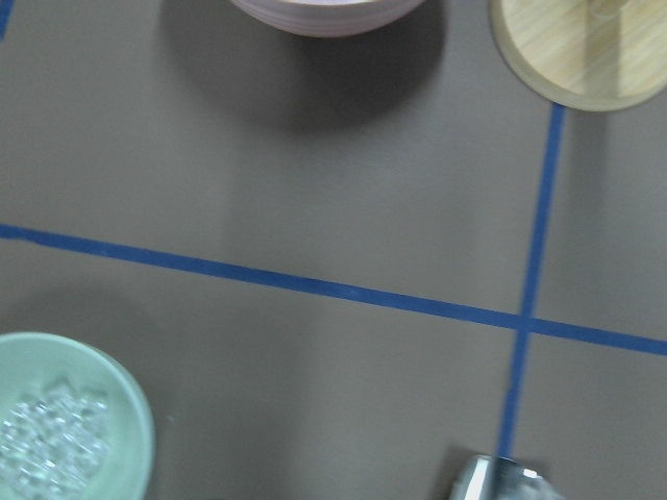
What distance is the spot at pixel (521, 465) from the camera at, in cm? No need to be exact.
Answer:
32 cm
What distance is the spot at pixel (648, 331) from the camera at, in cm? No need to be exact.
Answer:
33 cm
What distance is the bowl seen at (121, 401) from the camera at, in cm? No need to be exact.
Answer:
31 cm
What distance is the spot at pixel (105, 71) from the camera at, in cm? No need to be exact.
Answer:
34 cm
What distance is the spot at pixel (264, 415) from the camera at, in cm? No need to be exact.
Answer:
32 cm
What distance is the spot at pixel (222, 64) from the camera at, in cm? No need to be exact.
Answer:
34 cm
